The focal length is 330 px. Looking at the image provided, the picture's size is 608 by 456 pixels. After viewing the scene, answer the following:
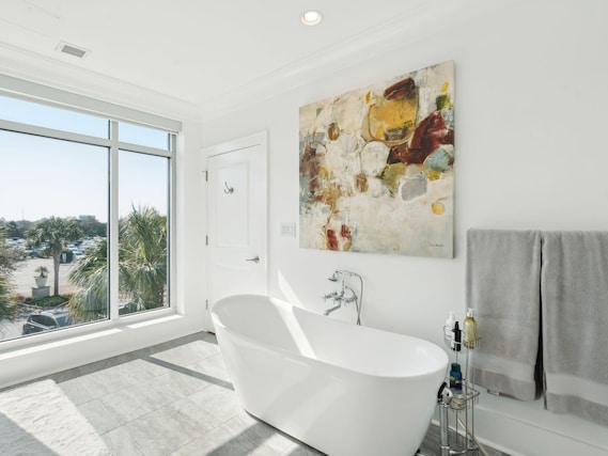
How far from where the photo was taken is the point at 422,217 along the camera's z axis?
2.08 metres

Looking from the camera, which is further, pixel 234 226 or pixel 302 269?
pixel 234 226

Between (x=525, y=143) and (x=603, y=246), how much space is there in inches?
23.9

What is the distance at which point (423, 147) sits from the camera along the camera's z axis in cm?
206

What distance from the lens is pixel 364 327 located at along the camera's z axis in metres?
2.20

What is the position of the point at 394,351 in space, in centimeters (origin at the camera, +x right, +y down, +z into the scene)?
(56, 77, 204)

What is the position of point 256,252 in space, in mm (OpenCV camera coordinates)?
(-464, 241, 3177)

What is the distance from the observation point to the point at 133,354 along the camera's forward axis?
3085 millimetres

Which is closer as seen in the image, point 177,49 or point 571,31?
point 571,31

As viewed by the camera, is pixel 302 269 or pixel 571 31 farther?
pixel 302 269

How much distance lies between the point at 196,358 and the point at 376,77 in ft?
9.23

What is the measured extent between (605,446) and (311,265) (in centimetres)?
191

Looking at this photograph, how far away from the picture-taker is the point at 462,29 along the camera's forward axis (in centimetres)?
195

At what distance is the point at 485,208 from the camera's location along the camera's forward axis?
1887 mm

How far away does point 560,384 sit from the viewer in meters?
1.59

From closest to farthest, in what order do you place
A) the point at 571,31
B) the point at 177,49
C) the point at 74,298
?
the point at 571,31 < the point at 177,49 < the point at 74,298

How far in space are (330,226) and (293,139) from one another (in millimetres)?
858

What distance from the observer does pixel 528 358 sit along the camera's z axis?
165 cm

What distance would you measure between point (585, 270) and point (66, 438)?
111 inches

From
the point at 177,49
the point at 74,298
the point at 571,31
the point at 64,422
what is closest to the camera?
the point at 571,31

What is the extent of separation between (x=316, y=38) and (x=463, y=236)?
1645 mm

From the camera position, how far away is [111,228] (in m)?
3.18

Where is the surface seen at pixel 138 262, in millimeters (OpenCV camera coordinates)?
(-1779, 367, 3424)
